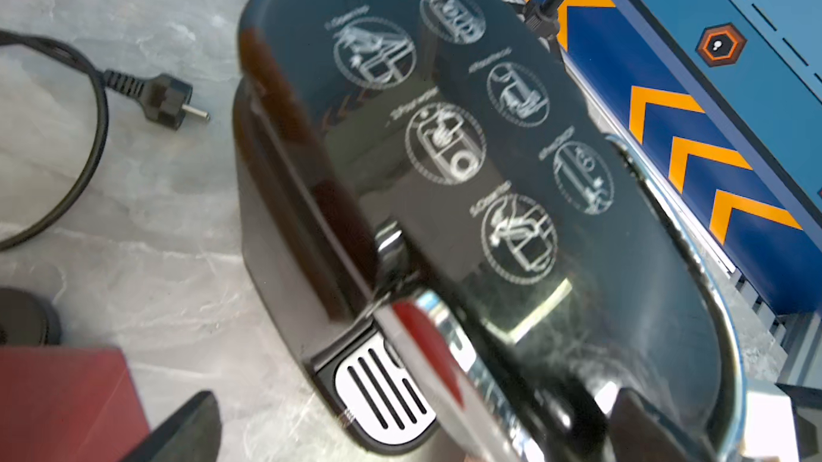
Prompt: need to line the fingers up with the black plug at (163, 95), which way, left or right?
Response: Left.

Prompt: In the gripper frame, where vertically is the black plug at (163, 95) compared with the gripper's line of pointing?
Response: Up 0.3 inches.

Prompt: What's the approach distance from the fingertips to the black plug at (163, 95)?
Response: ~9.4 inches.

